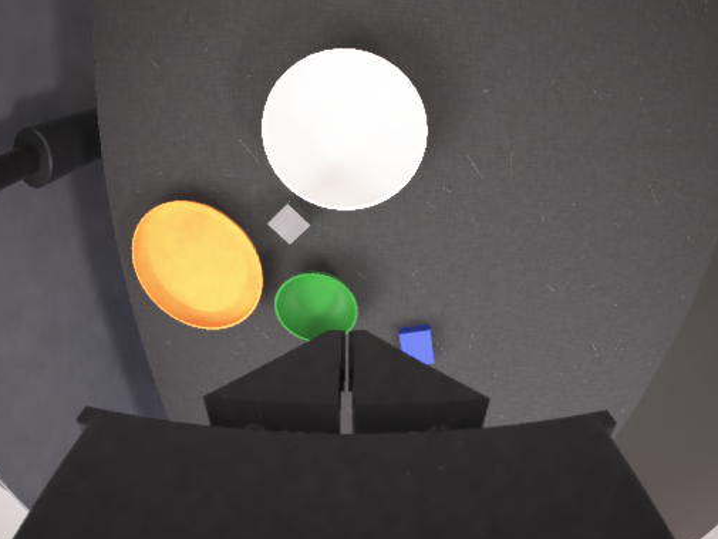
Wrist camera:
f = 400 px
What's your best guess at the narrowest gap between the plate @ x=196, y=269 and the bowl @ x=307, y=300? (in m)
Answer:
0.021
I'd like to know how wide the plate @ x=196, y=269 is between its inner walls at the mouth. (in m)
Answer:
0.178
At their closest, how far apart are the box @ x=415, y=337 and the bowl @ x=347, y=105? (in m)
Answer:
0.187
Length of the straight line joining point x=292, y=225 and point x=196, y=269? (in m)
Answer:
0.154
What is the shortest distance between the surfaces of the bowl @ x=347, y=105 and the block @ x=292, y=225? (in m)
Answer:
0.029
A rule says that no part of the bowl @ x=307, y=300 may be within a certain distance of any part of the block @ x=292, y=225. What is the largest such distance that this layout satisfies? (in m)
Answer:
0.036
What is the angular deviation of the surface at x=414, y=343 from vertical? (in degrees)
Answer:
90
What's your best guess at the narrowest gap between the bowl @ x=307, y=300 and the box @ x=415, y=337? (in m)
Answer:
0.063
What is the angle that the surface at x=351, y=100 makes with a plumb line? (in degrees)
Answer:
89
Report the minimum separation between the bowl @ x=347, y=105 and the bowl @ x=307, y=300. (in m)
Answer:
0.085
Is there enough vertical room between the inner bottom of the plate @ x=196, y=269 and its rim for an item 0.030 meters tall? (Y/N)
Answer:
N
